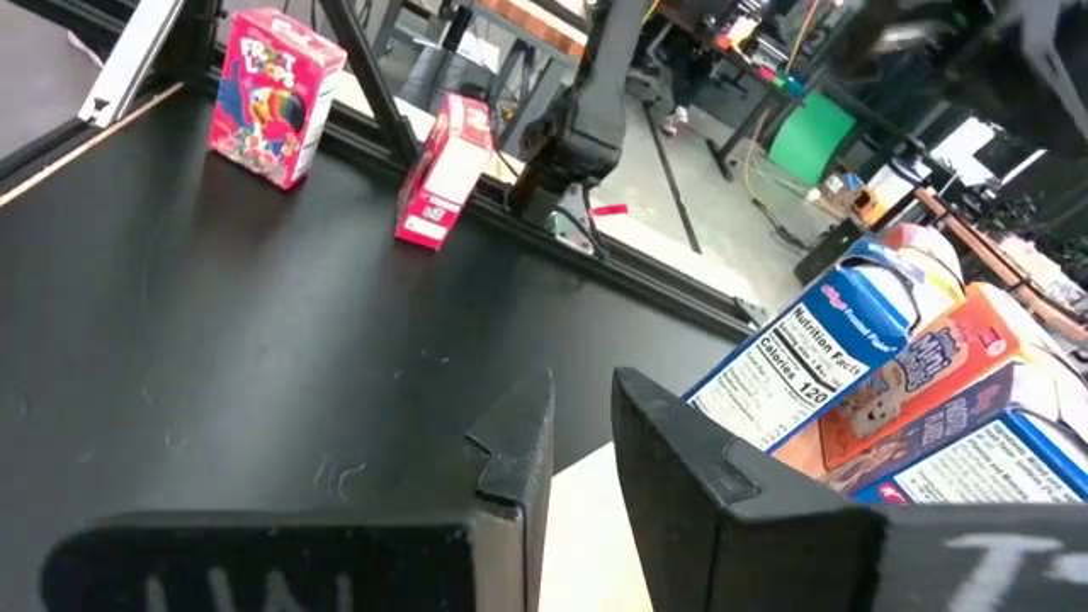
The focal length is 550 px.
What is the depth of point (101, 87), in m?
0.43
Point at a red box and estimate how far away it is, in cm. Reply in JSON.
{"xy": [444, 177], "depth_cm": 47.0}
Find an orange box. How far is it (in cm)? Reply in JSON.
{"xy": [983, 334], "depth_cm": 28.8}
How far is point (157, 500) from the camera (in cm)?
27.6
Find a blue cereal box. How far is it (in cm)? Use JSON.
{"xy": [837, 334], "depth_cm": 20.0}
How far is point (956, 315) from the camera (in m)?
0.31
